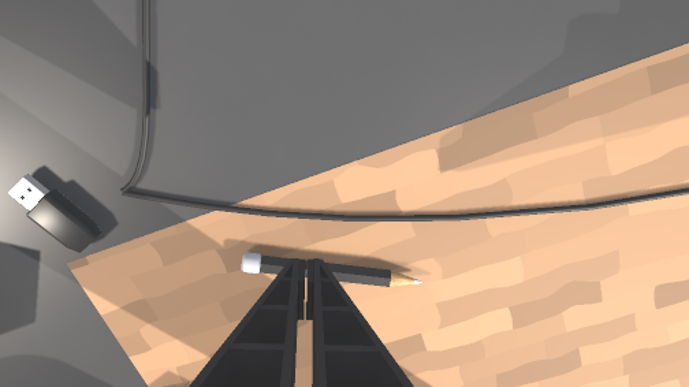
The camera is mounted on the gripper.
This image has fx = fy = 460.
Question: Looking through the gripper camera, what's the vertical distance between the gripper's aim line and the plug? Report lengths in mm.
Answer: For the arm to point straight at the plug, its up/down shift in the gripper's own frame is 5 millimetres up.

Question: Quick one: depth of the pencil? Report lengths in mm.
Answer: From the lens, the pencil is about 226 millimetres away.

Question: Looking at the image, is the pencil situated on the gripper's left or right?
Answer: Relative to my fingers, the pencil is on my right.

